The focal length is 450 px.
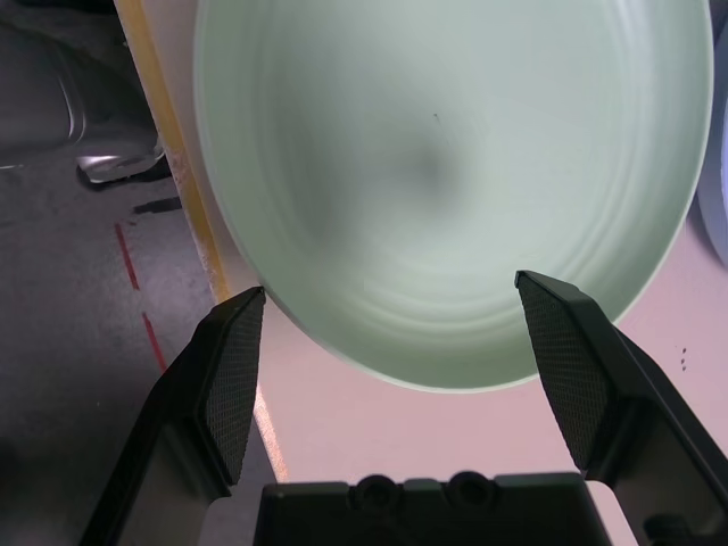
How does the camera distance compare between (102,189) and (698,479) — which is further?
(102,189)

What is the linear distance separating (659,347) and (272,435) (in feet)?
0.626

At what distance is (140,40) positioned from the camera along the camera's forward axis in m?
0.132

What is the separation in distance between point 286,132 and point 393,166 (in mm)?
40

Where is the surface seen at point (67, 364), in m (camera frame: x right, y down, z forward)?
(-0.616, 0.196, 0.933)

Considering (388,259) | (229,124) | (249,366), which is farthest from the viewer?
(388,259)

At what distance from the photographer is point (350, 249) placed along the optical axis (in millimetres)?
163

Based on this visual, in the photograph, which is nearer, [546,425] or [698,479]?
[698,479]

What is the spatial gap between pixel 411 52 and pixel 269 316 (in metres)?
0.106

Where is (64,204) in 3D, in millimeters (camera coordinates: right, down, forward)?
(-582, -134, 873)

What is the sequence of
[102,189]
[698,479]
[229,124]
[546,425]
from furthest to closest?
[102,189], [546,425], [229,124], [698,479]

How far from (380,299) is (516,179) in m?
0.074

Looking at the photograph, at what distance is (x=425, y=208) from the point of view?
0.555 ft

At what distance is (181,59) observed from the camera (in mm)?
136

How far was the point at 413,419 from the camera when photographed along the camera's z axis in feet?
0.598

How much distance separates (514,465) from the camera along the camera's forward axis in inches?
8.02

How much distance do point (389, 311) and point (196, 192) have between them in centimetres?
8.1

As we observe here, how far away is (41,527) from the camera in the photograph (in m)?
0.986

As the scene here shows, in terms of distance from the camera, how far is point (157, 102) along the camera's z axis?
136 millimetres

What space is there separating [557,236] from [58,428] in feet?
3.657

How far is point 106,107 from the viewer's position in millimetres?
399

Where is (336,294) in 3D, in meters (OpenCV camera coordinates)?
(-0.008, 0.008, 0.162)

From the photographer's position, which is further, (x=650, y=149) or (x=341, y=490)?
(x=650, y=149)
